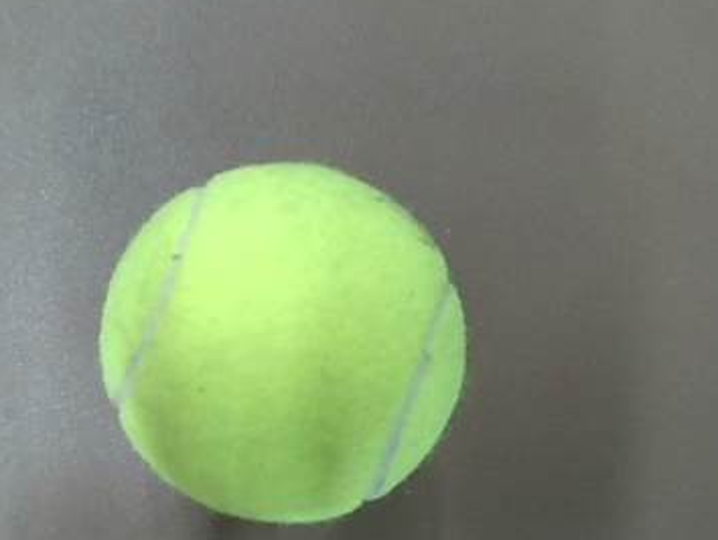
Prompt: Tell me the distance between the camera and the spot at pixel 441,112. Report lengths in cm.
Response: 18.1 centimetres

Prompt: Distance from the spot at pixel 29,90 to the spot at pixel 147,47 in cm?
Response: 2.7 centimetres

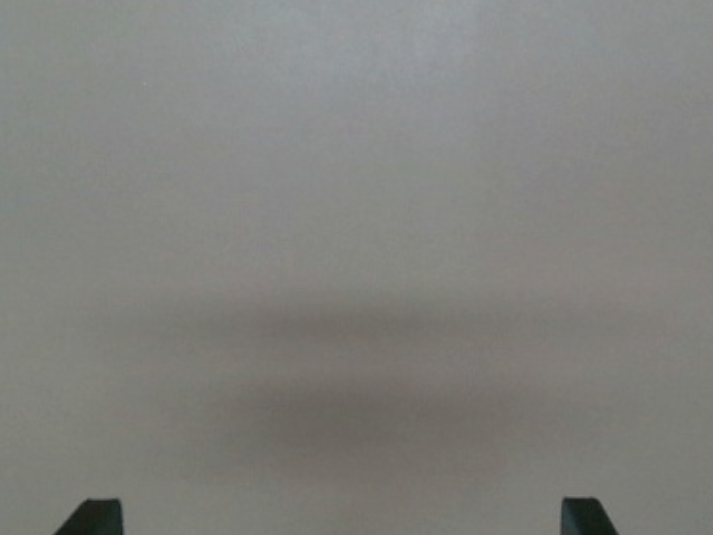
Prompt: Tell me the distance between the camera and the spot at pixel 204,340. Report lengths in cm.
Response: 63.9 centimetres

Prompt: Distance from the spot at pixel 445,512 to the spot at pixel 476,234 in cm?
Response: 24.5 centimetres

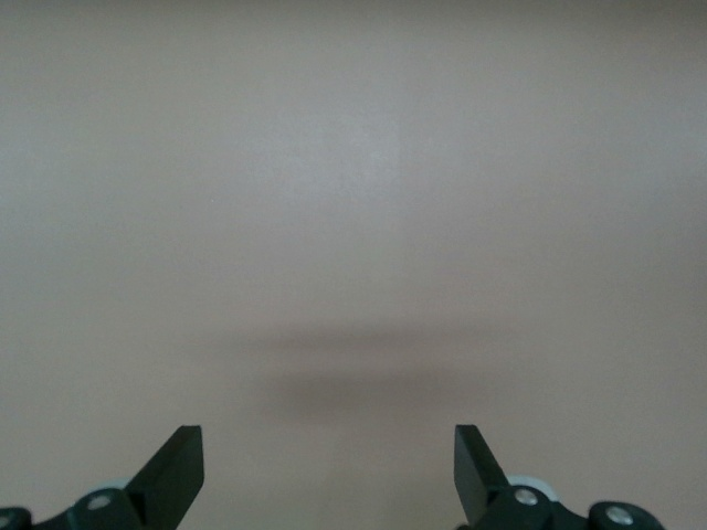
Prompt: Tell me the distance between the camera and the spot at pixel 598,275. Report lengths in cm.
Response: 62.3 centimetres

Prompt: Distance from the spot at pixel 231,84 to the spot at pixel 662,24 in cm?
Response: 60.1 centimetres

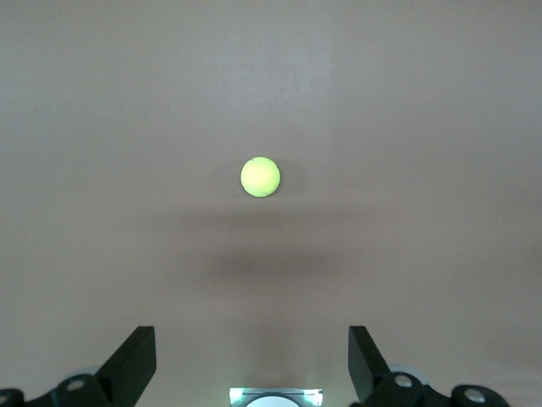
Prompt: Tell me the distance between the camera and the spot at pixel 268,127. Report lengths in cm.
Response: 56.2 centimetres

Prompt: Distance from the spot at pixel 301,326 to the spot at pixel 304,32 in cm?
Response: 52.6 centimetres

